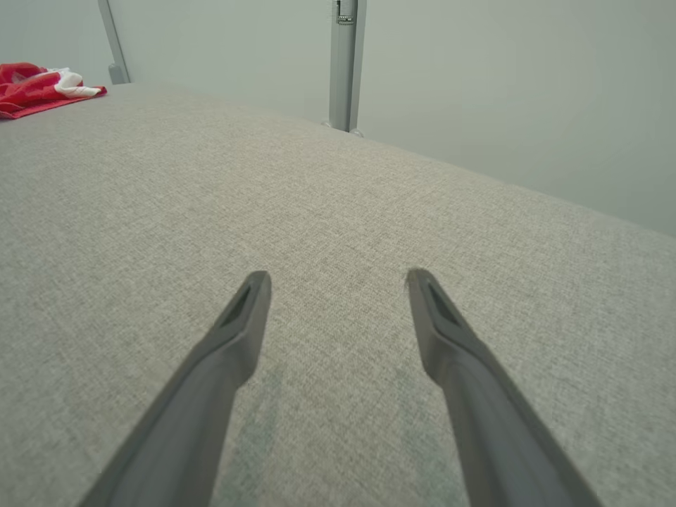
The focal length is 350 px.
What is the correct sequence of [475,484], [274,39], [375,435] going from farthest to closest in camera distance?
1. [274,39]
2. [375,435]
3. [475,484]

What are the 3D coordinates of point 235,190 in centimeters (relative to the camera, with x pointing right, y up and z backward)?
(-6.4, 3.9, -21.4)

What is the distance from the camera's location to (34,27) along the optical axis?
3.017ft

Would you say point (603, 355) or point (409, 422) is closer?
point (409, 422)

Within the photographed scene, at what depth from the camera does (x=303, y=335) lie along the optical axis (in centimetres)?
13.2

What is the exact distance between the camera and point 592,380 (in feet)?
0.414

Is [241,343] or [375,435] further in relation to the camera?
[375,435]

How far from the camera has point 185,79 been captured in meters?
0.939

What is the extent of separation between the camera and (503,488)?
0.055 meters

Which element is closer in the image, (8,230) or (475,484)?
(475,484)

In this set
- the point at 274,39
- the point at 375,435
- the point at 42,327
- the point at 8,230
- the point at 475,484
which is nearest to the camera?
the point at 475,484

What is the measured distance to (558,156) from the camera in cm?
49.6

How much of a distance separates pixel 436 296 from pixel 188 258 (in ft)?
0.398

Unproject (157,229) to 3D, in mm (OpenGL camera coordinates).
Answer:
(-96, 13, -181)

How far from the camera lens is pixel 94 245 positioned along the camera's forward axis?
0.170 m

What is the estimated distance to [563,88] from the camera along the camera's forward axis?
17.83 inches

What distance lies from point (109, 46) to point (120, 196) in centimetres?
124.2

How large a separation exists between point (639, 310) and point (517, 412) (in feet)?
0.459

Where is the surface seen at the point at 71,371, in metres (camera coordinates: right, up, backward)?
(-0.096, -0.043, -0.119)

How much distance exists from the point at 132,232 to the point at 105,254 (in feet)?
0.061

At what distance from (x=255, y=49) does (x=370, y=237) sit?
728mm

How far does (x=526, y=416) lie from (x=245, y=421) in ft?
0.265

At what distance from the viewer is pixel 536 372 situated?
0.416ft
